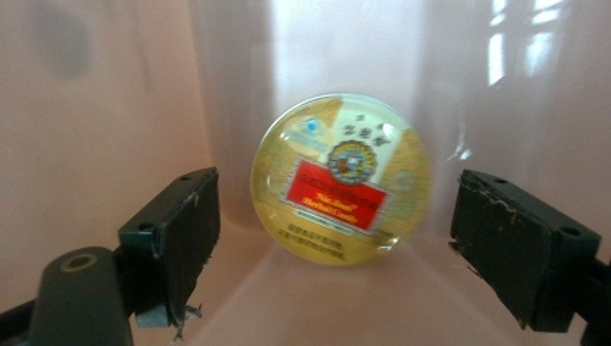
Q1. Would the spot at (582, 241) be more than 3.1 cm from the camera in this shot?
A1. Yep.

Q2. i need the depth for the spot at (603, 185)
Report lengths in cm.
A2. ~13.3 cm.

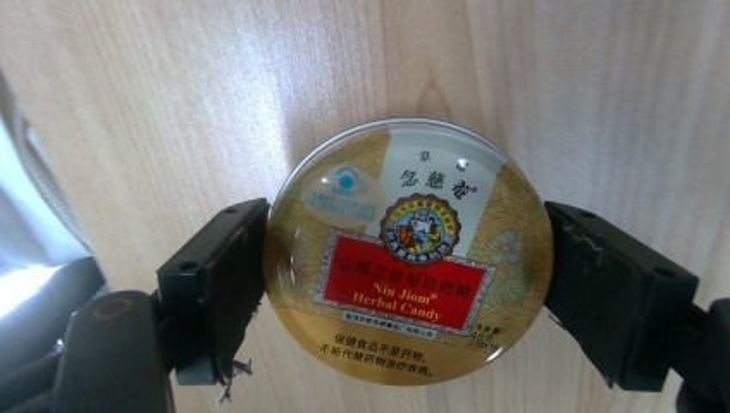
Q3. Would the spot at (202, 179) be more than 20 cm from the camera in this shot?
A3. Nope.

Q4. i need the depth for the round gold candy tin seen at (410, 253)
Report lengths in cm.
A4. ~8.0 cm.

